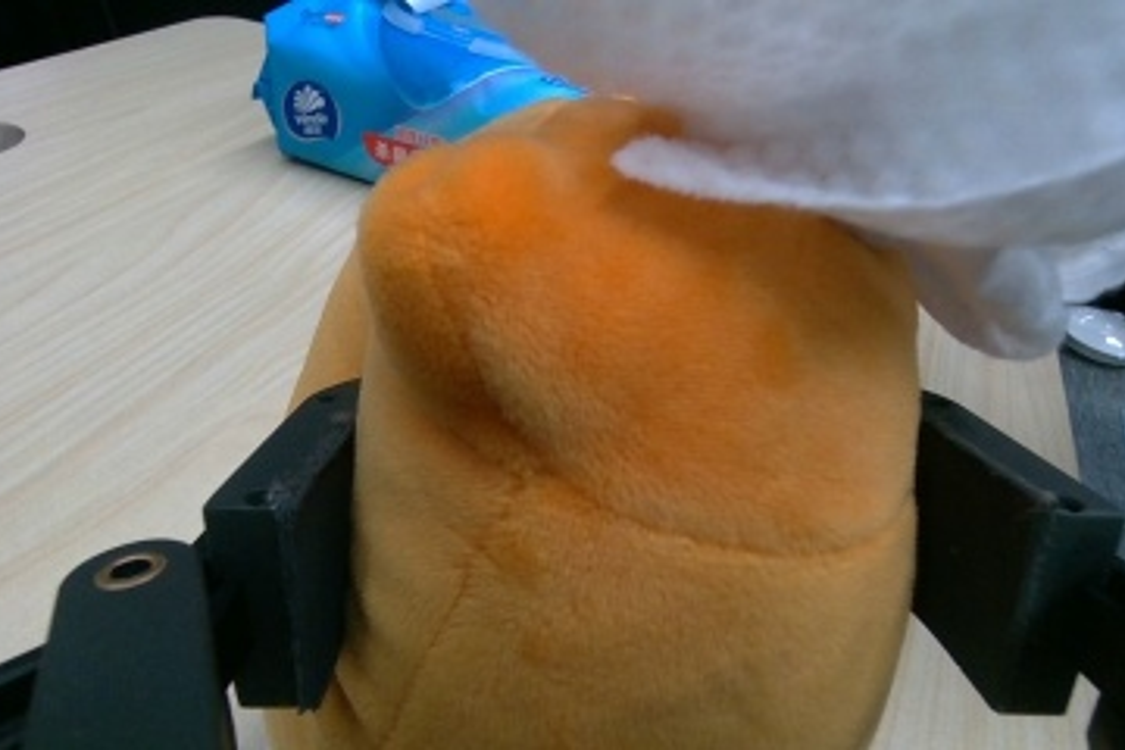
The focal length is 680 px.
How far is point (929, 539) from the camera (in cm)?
8.0
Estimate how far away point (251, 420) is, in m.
0.216
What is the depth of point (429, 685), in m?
0.066
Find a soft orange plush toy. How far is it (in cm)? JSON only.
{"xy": [629, 348], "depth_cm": 5.9}
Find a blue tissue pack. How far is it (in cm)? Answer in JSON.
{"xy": [389, 76], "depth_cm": 29.6}
